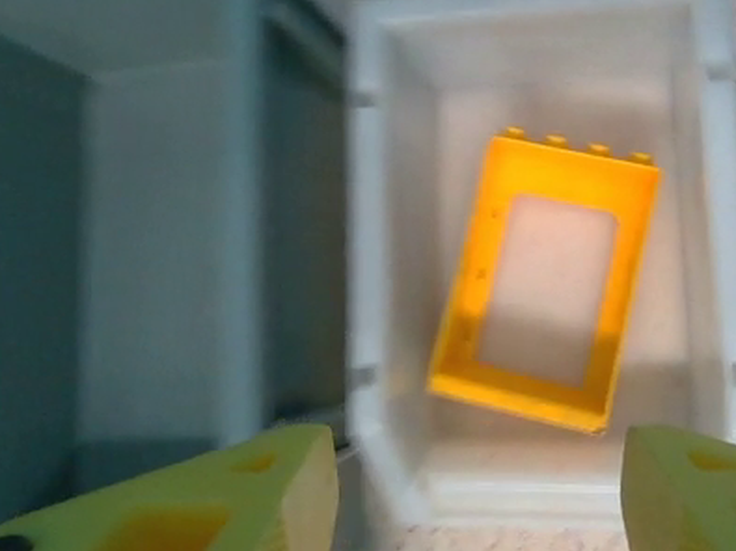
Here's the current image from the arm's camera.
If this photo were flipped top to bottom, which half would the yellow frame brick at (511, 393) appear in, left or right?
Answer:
Right
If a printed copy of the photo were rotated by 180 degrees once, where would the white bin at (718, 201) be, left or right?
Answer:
Left
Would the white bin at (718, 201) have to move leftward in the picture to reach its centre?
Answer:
Yes
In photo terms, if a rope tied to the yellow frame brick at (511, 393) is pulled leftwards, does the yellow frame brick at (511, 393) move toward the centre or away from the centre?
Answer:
Toward the centre
